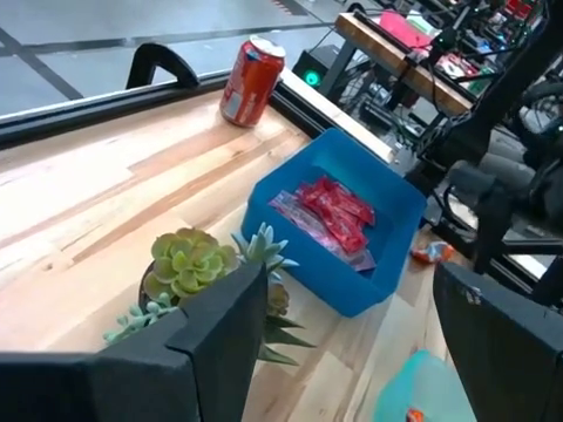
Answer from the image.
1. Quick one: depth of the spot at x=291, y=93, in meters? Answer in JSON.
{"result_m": 0.720}
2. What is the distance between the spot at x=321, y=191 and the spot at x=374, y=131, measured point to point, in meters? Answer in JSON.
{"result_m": 2.088}
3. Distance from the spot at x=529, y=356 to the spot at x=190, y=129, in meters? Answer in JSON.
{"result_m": 0.524}
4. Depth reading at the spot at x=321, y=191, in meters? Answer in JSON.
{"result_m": 0.543}
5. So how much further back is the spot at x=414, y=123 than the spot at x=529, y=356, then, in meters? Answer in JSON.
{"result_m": 2.688}
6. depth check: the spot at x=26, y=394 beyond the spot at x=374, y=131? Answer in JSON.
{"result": false}
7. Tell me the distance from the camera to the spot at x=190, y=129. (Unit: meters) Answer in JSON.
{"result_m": 0.539}
